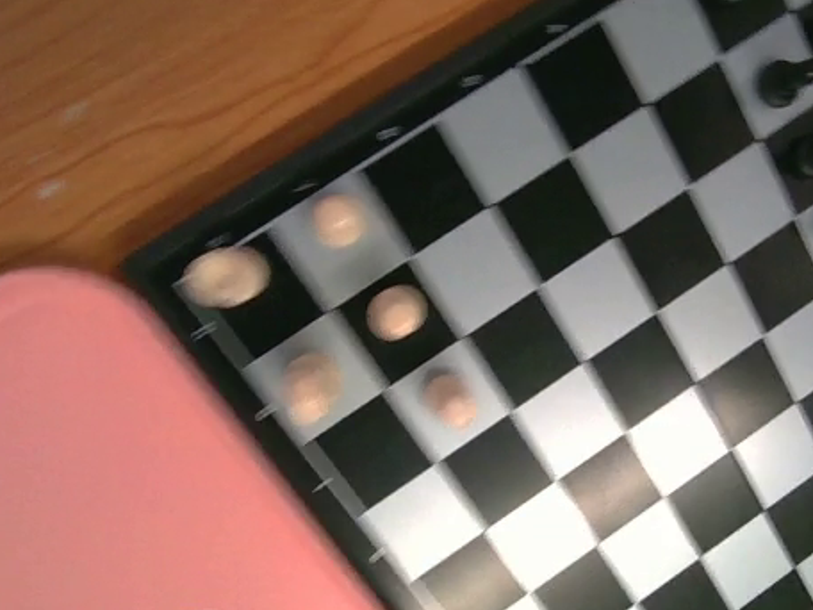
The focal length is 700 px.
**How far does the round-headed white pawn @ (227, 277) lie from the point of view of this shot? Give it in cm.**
19.0 cm

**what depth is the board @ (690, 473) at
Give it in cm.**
26.9 cm

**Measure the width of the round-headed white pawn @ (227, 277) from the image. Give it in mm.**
16 mm

